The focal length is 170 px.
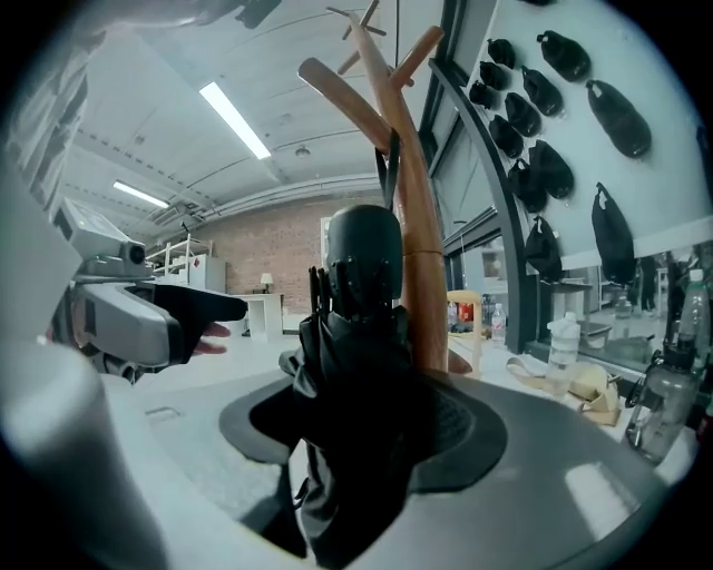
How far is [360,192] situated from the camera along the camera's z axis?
9.343ft

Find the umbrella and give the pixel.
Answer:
(357, 335)

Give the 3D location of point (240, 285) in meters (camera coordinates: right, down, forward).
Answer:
(-2.391, 0.029, 3.077)

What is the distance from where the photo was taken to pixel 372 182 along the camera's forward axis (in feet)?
8.461

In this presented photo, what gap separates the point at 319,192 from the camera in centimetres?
279.0

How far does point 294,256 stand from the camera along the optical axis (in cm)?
294.7

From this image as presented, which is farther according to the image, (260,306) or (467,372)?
(260,306)

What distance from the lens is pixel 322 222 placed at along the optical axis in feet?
8.499

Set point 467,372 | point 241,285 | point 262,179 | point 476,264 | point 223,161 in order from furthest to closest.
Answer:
1. point 241,285
2. point 262,179
3. point 223,161
4. point 476,264
5. point 467,372

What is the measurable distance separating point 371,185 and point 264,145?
178.2cm

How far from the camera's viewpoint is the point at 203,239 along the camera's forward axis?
324.2cm

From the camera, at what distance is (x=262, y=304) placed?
2590 mm

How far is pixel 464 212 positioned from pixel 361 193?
221.3cm

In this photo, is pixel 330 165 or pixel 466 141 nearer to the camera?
pixel 466 141

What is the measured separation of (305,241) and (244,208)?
159.7 cm

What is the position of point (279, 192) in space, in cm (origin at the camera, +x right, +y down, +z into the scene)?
(-136.5, -163.7, 262.1)

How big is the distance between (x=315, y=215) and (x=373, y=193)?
113.1 cm

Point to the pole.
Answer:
(414,190)

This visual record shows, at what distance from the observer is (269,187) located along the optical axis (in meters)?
2.960
